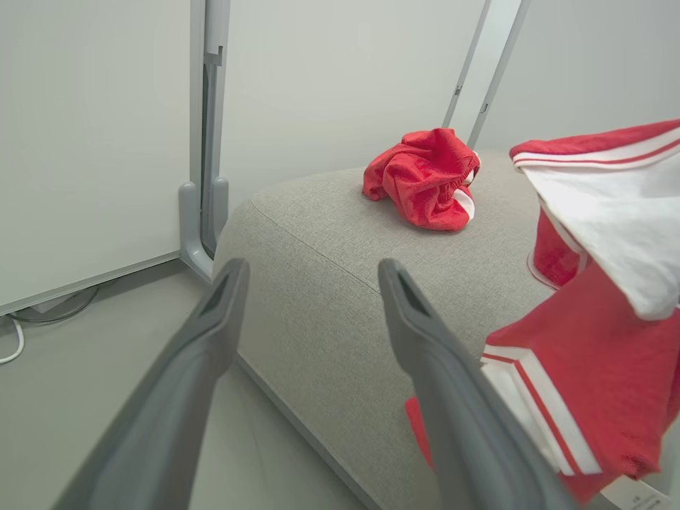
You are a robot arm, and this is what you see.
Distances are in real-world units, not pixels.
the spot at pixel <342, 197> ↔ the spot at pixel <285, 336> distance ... 20 cm
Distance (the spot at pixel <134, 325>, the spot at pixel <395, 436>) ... 57 cm
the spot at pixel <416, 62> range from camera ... 103 cm
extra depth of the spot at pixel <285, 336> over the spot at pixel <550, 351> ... 23 cm
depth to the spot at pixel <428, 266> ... 37 cm
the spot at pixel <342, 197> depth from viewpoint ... 47 cm
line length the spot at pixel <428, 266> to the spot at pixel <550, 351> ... 18 cm
